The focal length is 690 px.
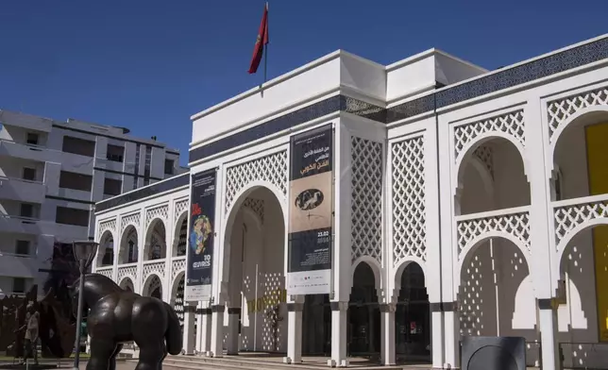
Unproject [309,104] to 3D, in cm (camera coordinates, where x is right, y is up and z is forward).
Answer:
(12, 187, 1594)

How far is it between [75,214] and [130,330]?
31.6 meters

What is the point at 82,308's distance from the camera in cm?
868

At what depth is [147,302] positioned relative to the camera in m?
8.20

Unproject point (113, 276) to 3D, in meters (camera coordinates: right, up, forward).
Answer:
(-7.08, -3.39, 25.55)

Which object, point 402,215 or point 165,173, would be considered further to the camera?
point 165,173

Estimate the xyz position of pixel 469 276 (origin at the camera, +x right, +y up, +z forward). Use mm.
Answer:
(3718, -2044, 15406)

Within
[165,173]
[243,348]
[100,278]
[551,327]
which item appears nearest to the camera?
[100,278]

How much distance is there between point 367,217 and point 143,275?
1128cm

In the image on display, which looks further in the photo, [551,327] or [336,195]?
[336,195]

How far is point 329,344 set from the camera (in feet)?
65.4

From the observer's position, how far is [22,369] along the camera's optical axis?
15867 millimetres

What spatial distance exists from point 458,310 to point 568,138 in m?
4.42

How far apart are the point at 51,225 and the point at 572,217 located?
30.3 meters

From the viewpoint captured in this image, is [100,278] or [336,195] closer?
[100,278]

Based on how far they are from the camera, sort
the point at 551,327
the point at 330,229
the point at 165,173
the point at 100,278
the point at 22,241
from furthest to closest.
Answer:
1. the point at 165,173
2. the point at 22,241
3. the point at 330,229
4. the point at 551,327
5. the point at 100,278

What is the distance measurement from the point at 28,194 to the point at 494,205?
27204 millimetres

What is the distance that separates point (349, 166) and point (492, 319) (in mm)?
4625

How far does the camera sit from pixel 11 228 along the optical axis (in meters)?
34.6

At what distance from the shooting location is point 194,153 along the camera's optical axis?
20.2 metres

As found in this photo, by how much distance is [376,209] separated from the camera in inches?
603

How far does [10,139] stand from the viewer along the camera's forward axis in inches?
1431

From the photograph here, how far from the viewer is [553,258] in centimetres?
1215
